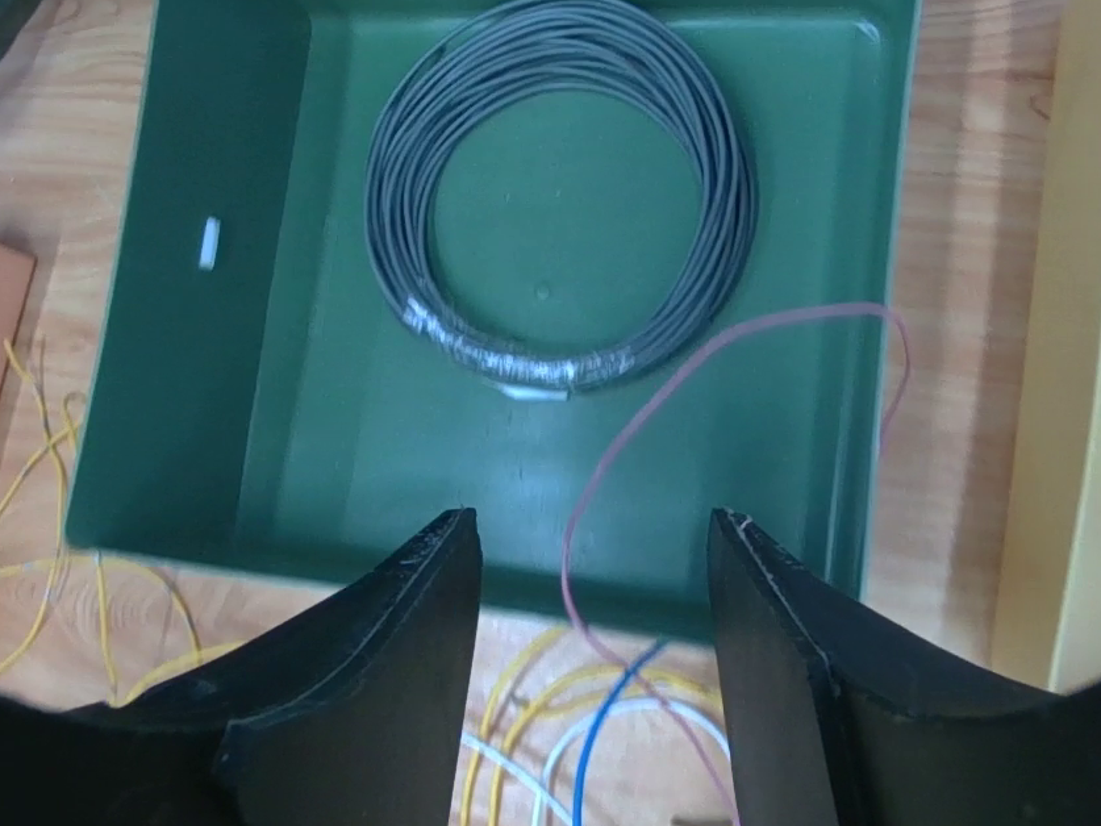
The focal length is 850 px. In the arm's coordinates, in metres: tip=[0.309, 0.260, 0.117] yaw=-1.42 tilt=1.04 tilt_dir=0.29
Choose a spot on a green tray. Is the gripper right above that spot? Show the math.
Green tray: pixel (186, 362)
Going straight down, the gripper lands at: (671, 543)
Offset right in the picture ≈ -0.136 m
Offset up in the picture ≈ 0.053 m
Picture right, in the arm's axes = (cos(yaw), sin(yaw)) = (cos(-1.42), sin(-1.42)) = (0.150, -0.989)
Picture up, in the arm's axes = (-sin(yaw), cos(yaw)) = (0.989, 0.150)
Move = offset right × picture right + offset up × picture up = -0.136 × (0.150, -0.989) + 0.053 × (0.989, 0.150) = (0.032, 0.142) m
New position = tip + move = (0.309, 0.260) + (0.032, 0.142) = (0.341, 0.402) m
Distance to move = √(0.032² + 0.142²) = 0.146 m
Lined up (within 0.02 m)? 0.146 ≥ 0.02, so no
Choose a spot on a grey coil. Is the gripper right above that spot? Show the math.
Grey coil: pixel (564, 186)
Going straight down, the gripper lands at: (671, 543)
Offset right in the picture ≈ -0.031 m
Offset up in the picture ≈ 0.110 m
Picture right, in the arm's axes = (cos(yaw), sin(yaw)) = (cos(-1.42), sin(-1.42)) = (0.150, -0.989)
Picture up, in the arm's axes = (-sin(yaw), cos(yaw)) = (0.989, 0.150)
Move = offset right × picture right + offset up × picture up = -0.031 × (0.150, -0.989) + 0.110 × (0.989, 0.150) = (0.104, 0.047) m
New position = tip + move = (0.309, 0.260) + (0.104, 0.047) = (0.413, 0.307) m
Distance to move = √(0.104² + 0.047²) = 0.114 m
Lined up (within 0.02 m)? 0.114 ≥ 0.02, so no
